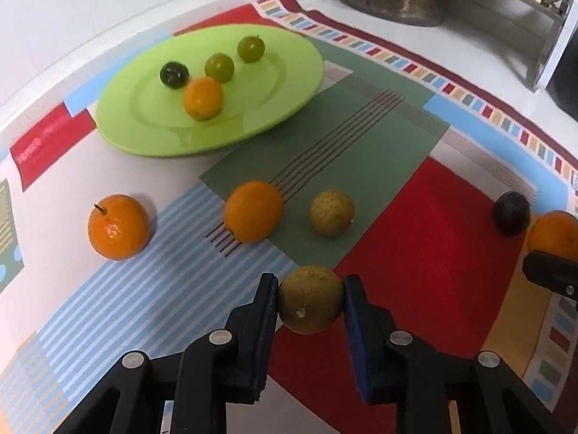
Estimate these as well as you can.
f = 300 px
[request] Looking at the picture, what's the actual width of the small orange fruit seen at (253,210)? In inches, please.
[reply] 1.2in
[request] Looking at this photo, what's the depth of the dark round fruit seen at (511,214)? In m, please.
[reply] 0.163m
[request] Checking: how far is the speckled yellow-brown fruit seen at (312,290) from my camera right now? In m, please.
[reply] 0.102m
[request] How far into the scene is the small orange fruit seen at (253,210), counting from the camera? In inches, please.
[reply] 6.0in
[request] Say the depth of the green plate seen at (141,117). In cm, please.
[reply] 21.7cm
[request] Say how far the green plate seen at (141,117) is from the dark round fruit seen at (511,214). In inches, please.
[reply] 11.7in
